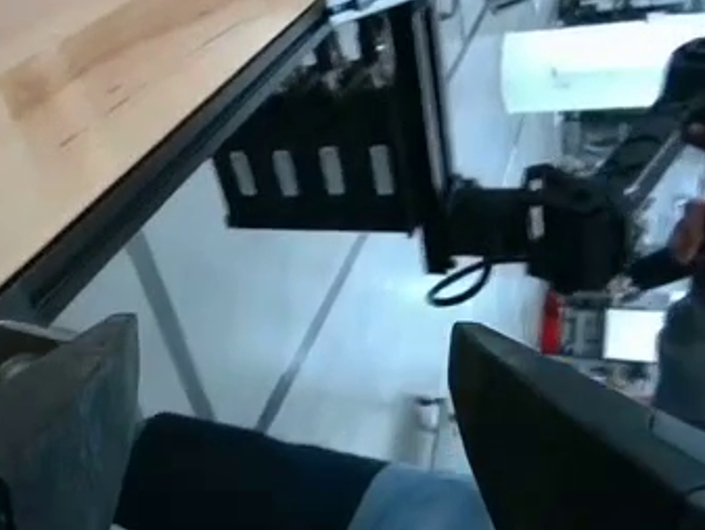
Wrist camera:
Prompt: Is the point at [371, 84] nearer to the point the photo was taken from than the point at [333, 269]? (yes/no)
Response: yes

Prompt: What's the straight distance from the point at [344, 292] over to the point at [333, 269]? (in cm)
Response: 17.2 cm

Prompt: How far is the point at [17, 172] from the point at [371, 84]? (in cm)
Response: 38.5 cm

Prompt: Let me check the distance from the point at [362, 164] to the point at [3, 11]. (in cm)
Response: 39.8 cm

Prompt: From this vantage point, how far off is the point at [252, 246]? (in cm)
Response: 206.8 cm

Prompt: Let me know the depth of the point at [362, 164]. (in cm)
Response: 56.1 cm

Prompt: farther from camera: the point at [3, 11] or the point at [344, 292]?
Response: the point at [344, 292]

